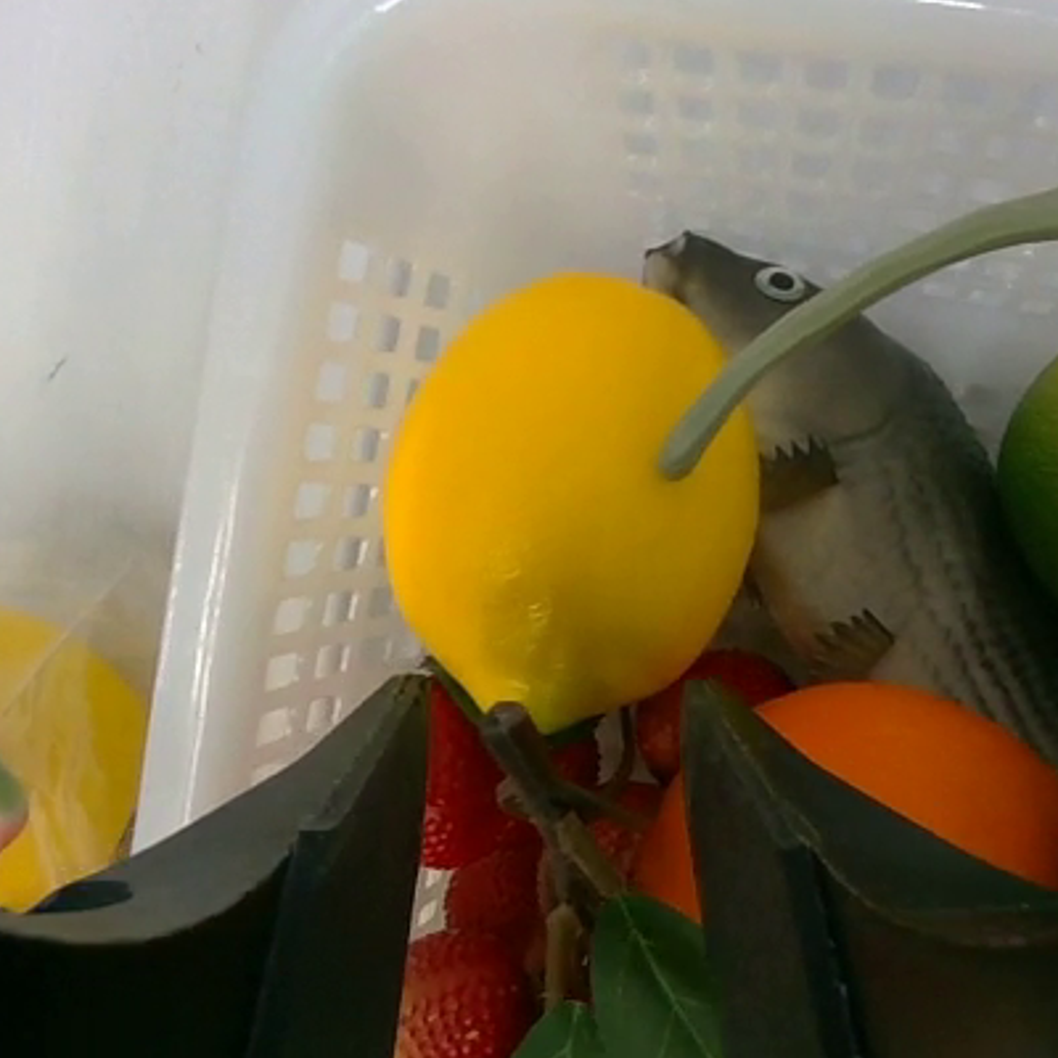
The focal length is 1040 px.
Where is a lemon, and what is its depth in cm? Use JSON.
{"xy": [562, 577], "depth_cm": 15.5}
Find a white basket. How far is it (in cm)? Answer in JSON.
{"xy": [495, 104], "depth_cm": 17.1}
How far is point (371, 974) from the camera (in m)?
0.101
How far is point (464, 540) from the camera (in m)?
0.159
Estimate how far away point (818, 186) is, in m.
0.186
